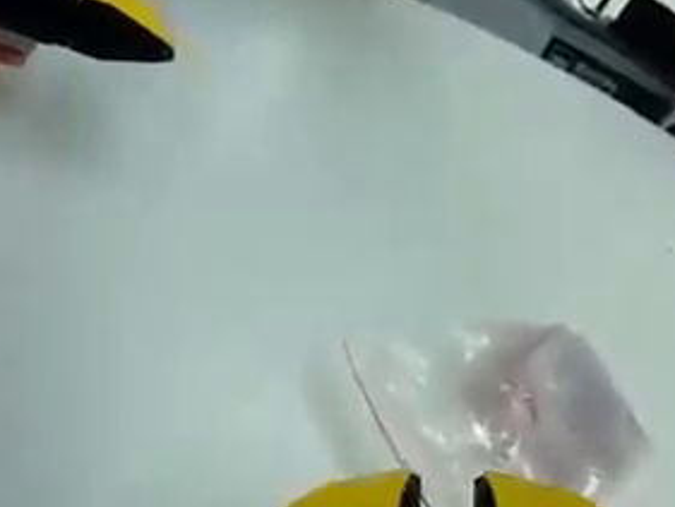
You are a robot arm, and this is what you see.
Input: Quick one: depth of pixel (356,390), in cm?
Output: 17.6 cm
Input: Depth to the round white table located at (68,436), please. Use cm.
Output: 12.4 cm
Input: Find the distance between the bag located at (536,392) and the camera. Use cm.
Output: 18.6 cm
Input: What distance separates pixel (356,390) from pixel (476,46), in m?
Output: 0.592 m
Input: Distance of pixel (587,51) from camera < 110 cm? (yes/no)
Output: no
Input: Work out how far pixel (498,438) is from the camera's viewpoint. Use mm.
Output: 179 mm
